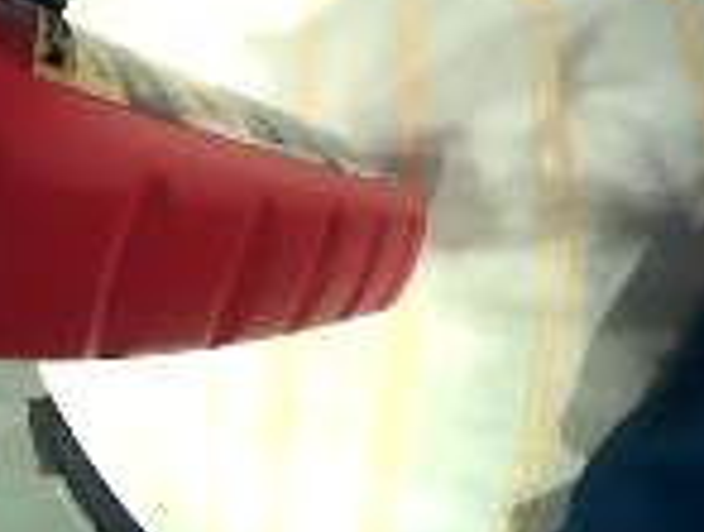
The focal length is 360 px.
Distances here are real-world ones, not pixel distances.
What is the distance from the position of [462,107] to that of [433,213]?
50 mm

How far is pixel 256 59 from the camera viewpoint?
224 millimetres

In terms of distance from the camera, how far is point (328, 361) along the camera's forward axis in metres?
0.20

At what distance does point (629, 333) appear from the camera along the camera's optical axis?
124mm

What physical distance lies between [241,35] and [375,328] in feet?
0.76

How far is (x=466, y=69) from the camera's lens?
14.6 centimetres

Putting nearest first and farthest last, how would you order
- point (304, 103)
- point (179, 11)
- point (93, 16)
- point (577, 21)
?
point (577, 21), point (304, 103), point (179, 11), point (93, 16)

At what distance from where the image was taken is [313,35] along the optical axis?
19.4cm

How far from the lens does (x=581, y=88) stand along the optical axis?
121 mm

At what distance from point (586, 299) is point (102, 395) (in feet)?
1.47

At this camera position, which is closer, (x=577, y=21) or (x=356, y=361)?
(x=577, y=21)

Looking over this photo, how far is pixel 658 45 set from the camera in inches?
3.95

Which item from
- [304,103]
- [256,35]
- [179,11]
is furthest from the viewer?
[179,11]

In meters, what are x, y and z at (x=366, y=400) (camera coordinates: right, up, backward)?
(0.007, -0.067, -0.187)

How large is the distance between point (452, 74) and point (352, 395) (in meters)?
0.17

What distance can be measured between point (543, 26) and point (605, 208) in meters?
0.08

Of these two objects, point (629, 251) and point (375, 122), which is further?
point (375, 122)

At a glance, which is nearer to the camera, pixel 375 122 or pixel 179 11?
pixel 375 122

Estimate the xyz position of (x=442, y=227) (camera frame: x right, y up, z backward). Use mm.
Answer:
(40, 15, -161)

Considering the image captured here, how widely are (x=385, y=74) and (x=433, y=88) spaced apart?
0.03 meters

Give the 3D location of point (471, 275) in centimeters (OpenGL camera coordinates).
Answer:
(5.0, -0.6, -15.6)

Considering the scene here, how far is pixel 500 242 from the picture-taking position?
0.485 feet

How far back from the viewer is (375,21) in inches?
6.65
